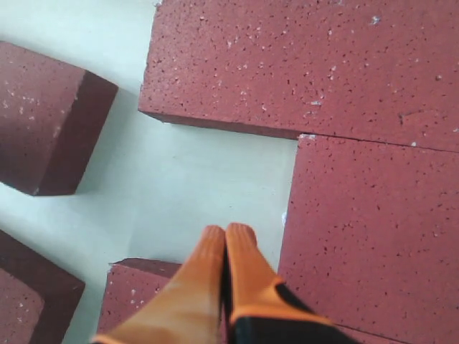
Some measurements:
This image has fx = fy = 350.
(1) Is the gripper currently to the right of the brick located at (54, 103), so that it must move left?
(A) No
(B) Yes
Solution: (B) Yes
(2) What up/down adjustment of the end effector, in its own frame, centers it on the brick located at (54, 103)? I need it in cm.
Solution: up: 0.9 cm
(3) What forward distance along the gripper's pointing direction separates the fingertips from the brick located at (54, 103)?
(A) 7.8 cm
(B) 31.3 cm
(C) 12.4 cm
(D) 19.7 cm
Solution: (D) 19.7 cm
